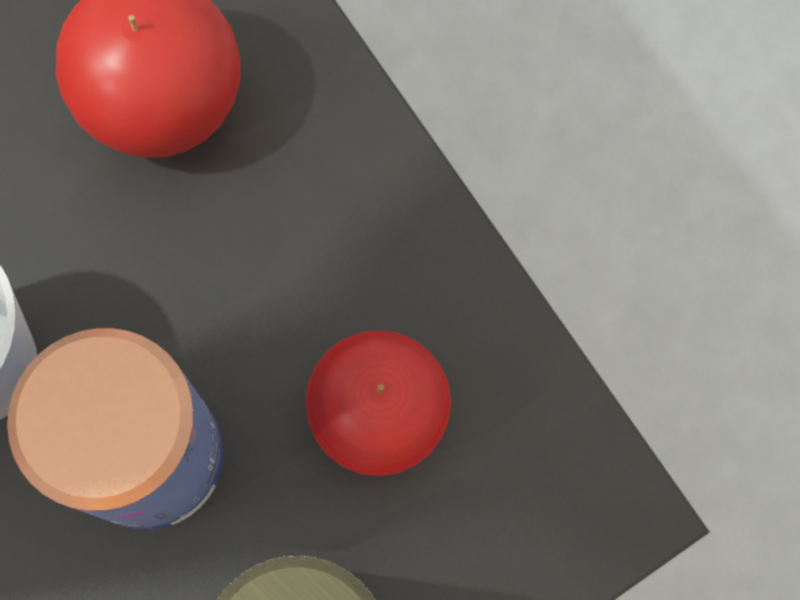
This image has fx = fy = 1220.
- I'd like the distance from the camera to the can at <115, 430>. Reply in plain English.
- 43.2 centimetres or so.
- I'd like the distance from the camera to the surface at <637, 164>. Reply in plain English.
- 133.9 centimetres or so.
- I'd like the distance from the camera to the surface at <655, 538>. Reply in plain English.
- 55.3 centimetres or so.
